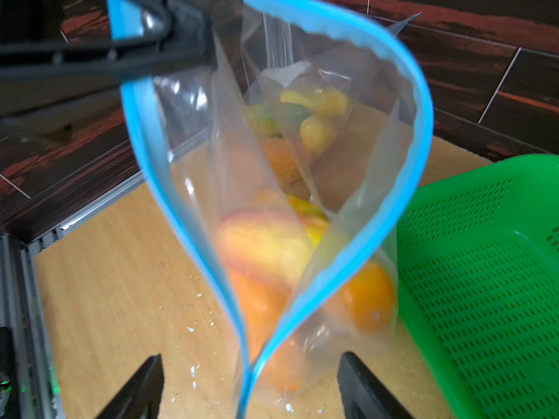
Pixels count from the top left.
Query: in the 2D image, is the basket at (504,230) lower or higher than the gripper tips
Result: higher
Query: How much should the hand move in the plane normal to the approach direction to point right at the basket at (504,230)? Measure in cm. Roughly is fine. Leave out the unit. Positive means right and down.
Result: (+34, +7)
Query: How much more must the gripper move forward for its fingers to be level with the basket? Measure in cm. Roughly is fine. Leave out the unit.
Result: 24
